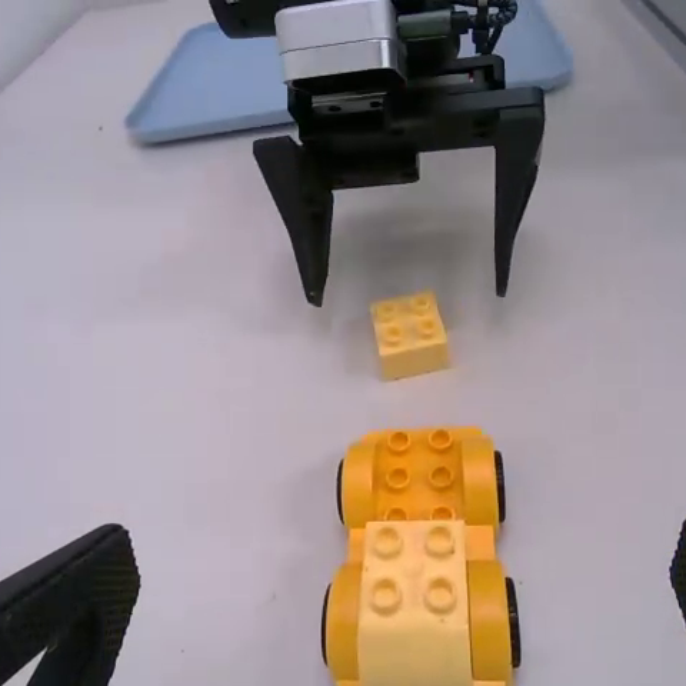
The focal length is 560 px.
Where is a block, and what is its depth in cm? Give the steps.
Position in the image: (410, 335)
Edge pixels: (378, 342), (444, 329)
Apparent size = √((444 − 378)² + (342 − 329)²) = 67 px
True size ≈ 3.1 cm
Distance from the camera = focal length × true size ÷ apparent size = 560 × 3.1 ÷ 67 = 25.9 cm
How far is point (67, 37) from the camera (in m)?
0.706
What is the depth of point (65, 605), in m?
0.075
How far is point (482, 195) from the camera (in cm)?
36.2
